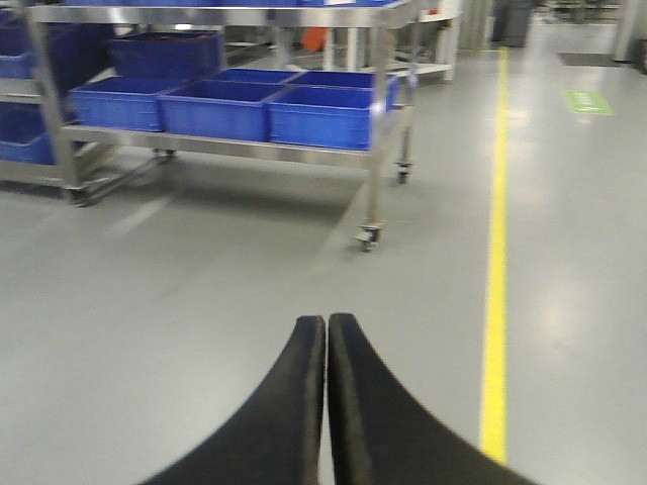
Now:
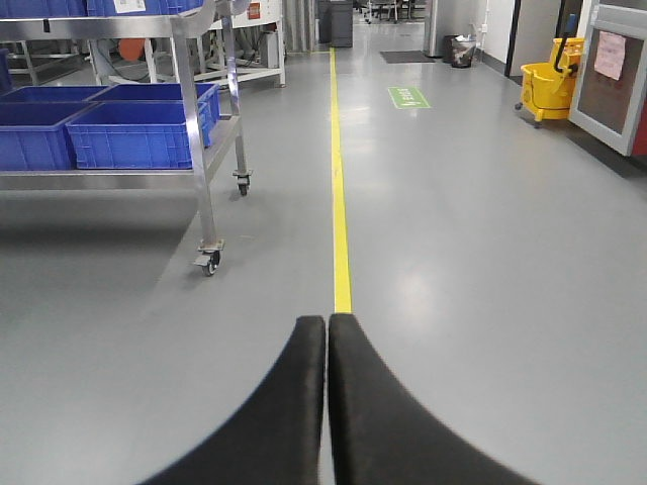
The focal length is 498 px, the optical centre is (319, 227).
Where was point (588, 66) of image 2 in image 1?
out of view
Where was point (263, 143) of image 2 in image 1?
[425, 137]
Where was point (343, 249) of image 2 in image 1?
[500, 246]
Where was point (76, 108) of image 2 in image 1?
[275, 89]
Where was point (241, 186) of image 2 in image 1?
[401, 174]
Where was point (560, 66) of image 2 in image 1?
out of view
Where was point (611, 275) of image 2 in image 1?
out of view
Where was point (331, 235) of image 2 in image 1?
[488, 232]
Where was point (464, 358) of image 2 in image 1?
[625, 373]
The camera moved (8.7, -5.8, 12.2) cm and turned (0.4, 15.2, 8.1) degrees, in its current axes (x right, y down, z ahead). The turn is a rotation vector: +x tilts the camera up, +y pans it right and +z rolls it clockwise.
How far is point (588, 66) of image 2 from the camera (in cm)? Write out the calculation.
Same point in image 1: out of view, so can't triangulate
Estimated depth ≈ 291.5 cm
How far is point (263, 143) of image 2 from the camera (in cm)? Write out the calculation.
Same point in image 1: (425, 137)
Lens distortion: small
Corrected for the turn = (425, 137) rotated by (-0.4, -15.2, -8.1) degrees = (278, 138)
Disparity in x = 278 - 263 = 15 px
Pixels from centre = 278 - 319 = -41 px
Depth = (focal length * move right - pixels from centre * move ahead) / disparity = (498 * 8.7 - (-41) * 12.2) / 15 = (4332.6 - (-500.2)) / 15 = 4832.8 / 15 = 322.2 cm
